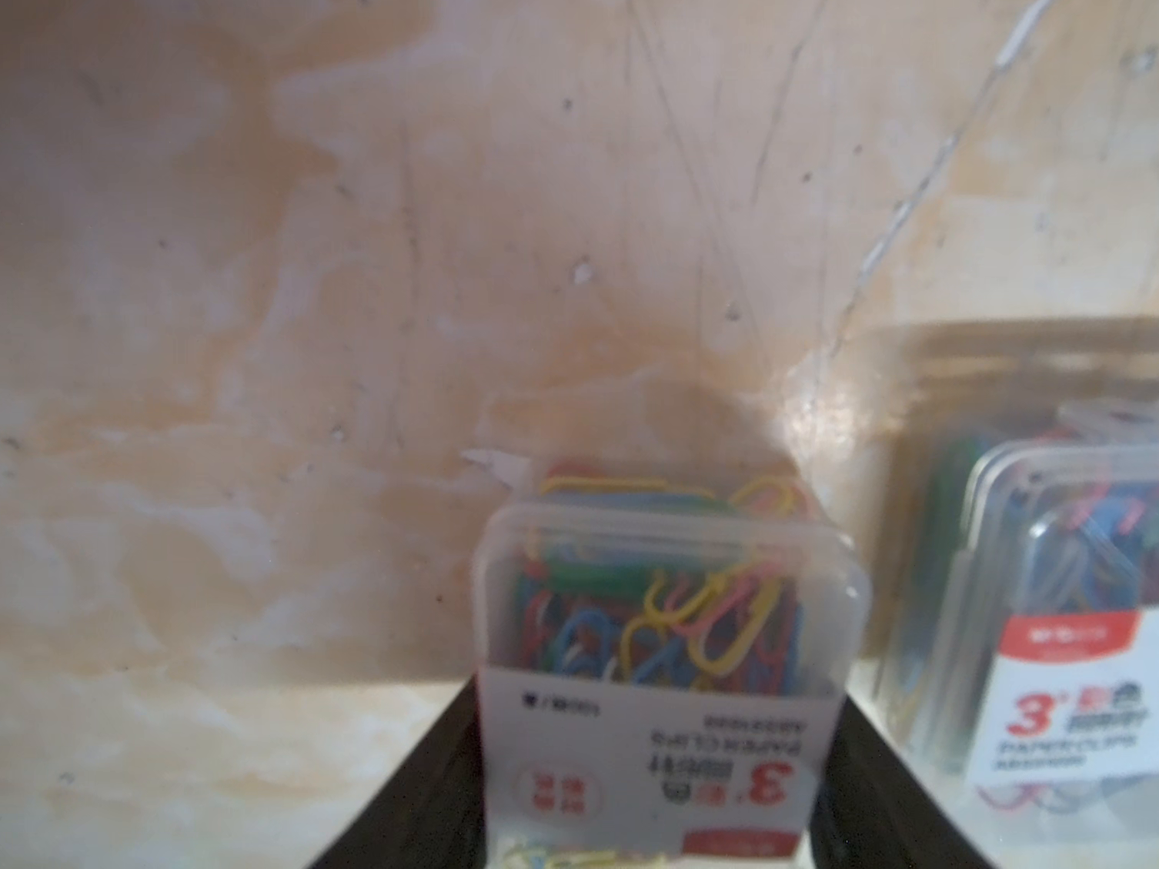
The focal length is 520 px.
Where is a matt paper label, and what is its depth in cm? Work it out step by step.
Location: (606, 764)
Endpoints: (484, 755), (817, 784)
Apparent size = √((817 − 484)² + (784 − 755)²) = 334 px
True size ≈ 4.9 cm
Depth = focal length × true size ÷ apparent size = 520 × 4.9 ÷ 334 = 7.6 cm
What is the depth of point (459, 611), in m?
0.10
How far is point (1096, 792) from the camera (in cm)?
8.7
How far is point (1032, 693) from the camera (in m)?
0.07
